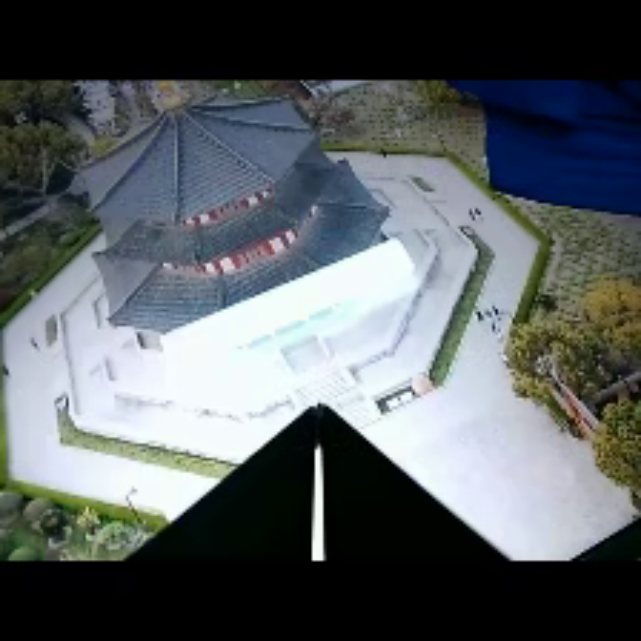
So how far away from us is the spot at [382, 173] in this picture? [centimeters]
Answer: Somewhere near 71.8 cm.
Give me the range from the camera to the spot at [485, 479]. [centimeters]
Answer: Roughly 56.0 cm from the viewpoint.
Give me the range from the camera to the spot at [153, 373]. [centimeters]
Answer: Around 62.0 cm.
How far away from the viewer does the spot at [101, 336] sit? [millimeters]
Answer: Roughly 632 mm.
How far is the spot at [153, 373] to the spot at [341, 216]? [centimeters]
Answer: About 24.7 cm, straight-line.
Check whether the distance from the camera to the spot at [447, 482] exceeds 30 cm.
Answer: Yes
